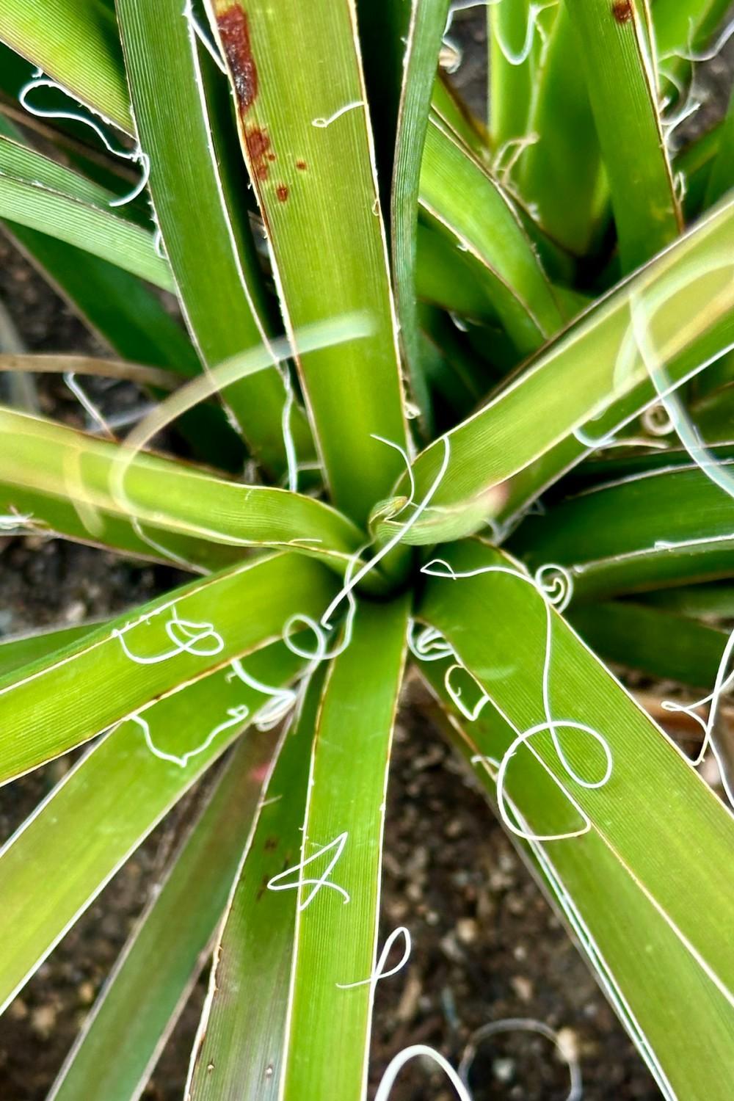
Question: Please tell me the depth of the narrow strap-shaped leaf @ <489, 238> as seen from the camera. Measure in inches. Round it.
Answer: 11 in

